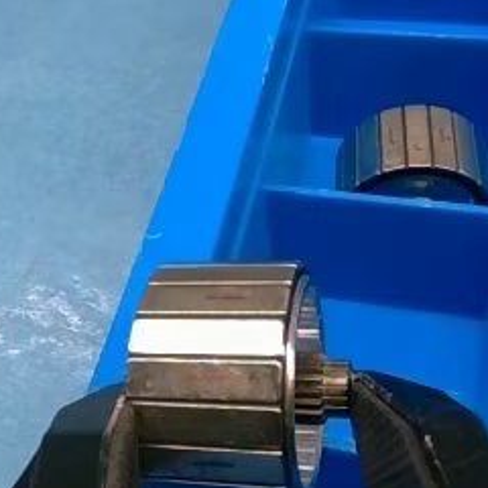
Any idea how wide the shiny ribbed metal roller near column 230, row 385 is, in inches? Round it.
1

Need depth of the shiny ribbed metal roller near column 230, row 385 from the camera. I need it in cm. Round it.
9

